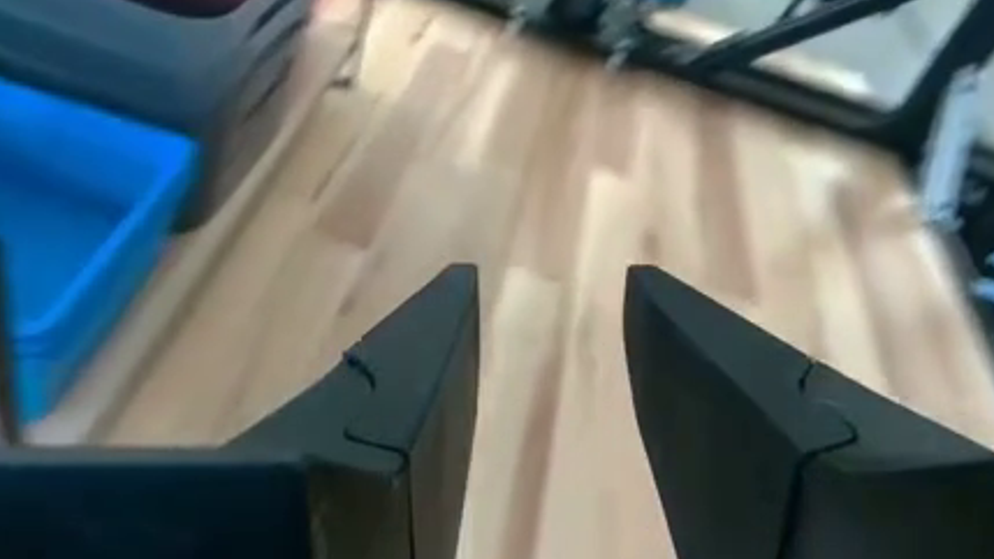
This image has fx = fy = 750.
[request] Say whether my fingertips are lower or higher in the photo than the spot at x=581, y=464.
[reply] The fingertips are higher in the photo.
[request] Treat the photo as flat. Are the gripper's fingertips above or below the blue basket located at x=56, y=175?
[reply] In the photo, the gripper's fingertips are below the blue basket located at x=56, y=175.
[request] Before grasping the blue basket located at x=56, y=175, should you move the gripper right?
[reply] no
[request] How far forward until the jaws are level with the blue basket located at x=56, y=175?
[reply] 21.0 centimetres in the pointing direction.
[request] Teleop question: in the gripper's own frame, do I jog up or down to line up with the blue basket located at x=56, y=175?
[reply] Go down.
